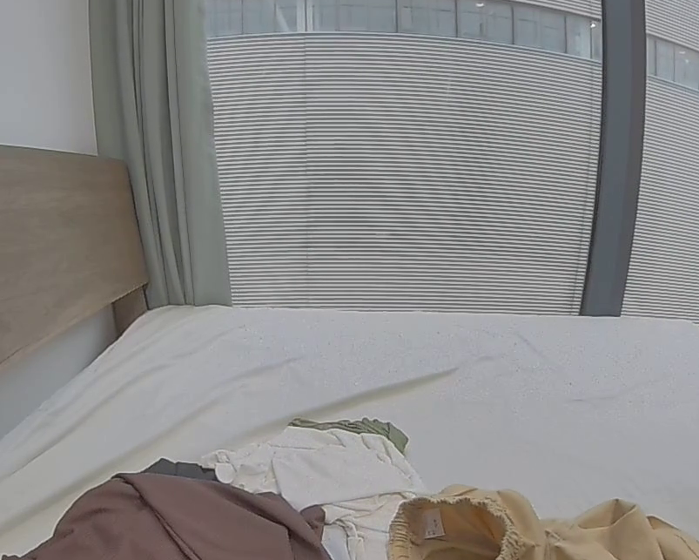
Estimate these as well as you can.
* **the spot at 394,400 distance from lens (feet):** 2.5
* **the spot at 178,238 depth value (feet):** 4.4
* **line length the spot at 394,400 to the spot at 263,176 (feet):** 3.3
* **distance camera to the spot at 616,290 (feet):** 5.0
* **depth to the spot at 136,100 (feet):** 4.1
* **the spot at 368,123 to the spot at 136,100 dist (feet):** 2.4
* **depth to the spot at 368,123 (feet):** 5.0
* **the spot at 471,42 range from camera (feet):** 4.9
